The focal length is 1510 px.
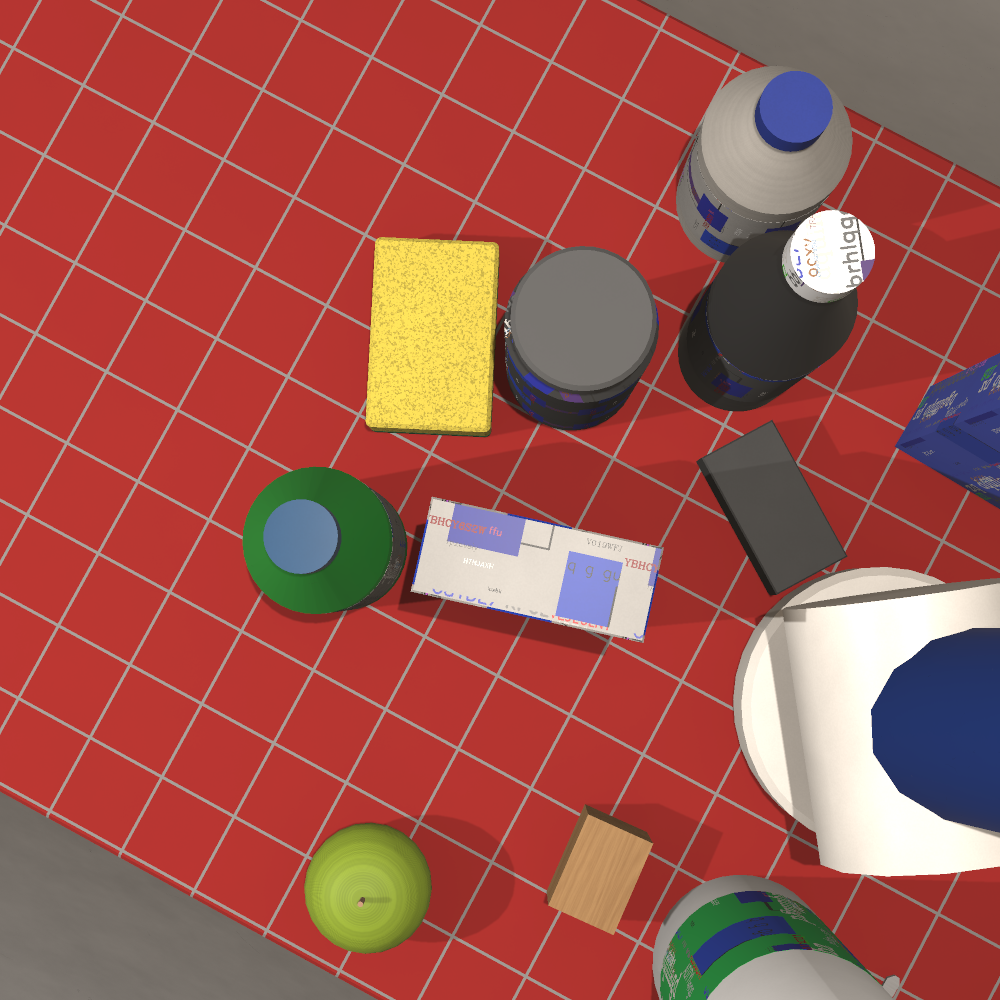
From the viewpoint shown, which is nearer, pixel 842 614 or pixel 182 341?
pixel 842 614

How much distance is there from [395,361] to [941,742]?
12.62 inches

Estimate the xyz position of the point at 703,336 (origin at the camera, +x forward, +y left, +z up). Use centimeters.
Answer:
(67.0, -9.0, 7.3)

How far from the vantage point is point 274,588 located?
2.115 ft

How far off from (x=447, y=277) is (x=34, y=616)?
26.9 cm

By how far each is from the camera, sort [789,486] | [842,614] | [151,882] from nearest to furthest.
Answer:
[842,614] < [789,486] < [151,882]

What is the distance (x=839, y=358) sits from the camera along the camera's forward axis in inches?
30.13

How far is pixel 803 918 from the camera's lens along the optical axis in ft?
2.175

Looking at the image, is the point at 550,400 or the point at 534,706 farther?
the point at 534,706

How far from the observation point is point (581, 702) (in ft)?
2.482

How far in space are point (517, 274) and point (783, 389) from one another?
157 mm

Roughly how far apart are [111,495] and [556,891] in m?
0.296

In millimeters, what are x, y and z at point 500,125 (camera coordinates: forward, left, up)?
(774, 0, 192)

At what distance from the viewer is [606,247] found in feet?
2.525

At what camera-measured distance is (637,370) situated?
0.642m

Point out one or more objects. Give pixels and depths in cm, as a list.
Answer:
- bottle (776,311): 58.7 cm

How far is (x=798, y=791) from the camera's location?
718mm

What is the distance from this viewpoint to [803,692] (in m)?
0.651
